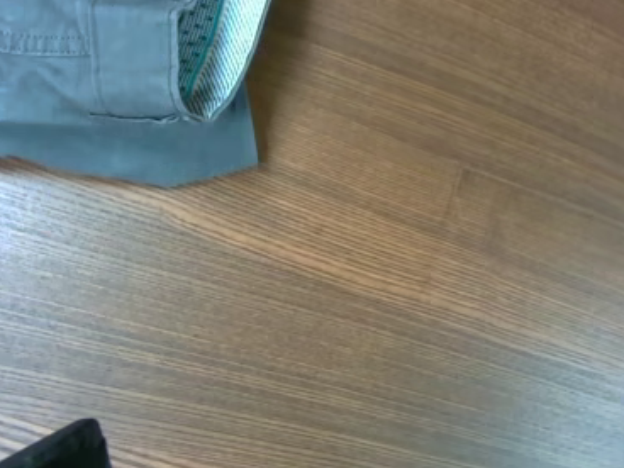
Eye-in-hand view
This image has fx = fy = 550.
1. distance camera point 504,33
[centimeters]
37.2 cm.
2. Estimate the distance from the camera to point 473,314. [centimeters]
34.3 cm.
3. What's the camera's distance to point 455,12? [centimeters]
36.6 cm.
4. Depth of point 377,72 from the viewer? [centimeters]
35.1 cm.
5. Find the depth of point 351,144. [centimeters]
34.2 cm.
6. Check: point 192,395 nearer than 10 cm to camera?
No.
